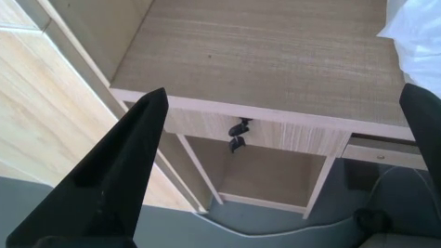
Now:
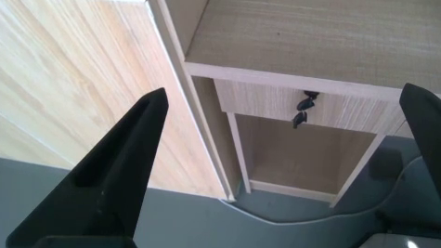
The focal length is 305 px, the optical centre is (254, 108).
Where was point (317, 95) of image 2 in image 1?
[249, 121]
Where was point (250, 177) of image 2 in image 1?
[219, 190]
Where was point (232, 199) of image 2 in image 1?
[204, 211]
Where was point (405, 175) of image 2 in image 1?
[380, 185]
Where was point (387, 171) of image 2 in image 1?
[363, 181]
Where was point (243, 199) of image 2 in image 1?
[216, 211]
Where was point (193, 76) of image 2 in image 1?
[124, 101]
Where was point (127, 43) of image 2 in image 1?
[42, 70]
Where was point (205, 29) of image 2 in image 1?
[135, 51]
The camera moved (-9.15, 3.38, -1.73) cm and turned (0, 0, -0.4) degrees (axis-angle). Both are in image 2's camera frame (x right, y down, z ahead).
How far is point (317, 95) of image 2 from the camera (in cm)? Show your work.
Same point in image 1: (249, 121)
Lens distortion: small
Without the rotation = (249, 121) rotated by (0, 0, 0.4) degrees = (249, 121)
Disparity in x = 249 − 317 = -68 px
Pixels from centre = 249 − 254 = -5 px
Depth = (focal length × move right − pixels from centre × move ahead) / disparity = (305 × (-9.15) − (-5) × (-1.73)) / (-68) = (-2790.75 − 8.65) / (-68) = -2799.4 / (-68) = 41.2 cm
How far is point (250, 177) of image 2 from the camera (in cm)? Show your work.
Same point in image 1: (219, 190)
Lens distortion: small
Without the rotation = (219, 190) rotated by (0, 0, 0.4) degrees = (218, 190)
Disparity in x = 218 − 250 = -32 px
Pixels from centre = 218 − 254 = -36 px
Depth = (focal length × move right − pixels from centre × move ahead) / disparity = (305 × (-9.15) − (-36) × (-1.73)) / (-32) = (-2790.75 − 62.28) / (-32) = -2853.03 / (-32) = 89.2 cm
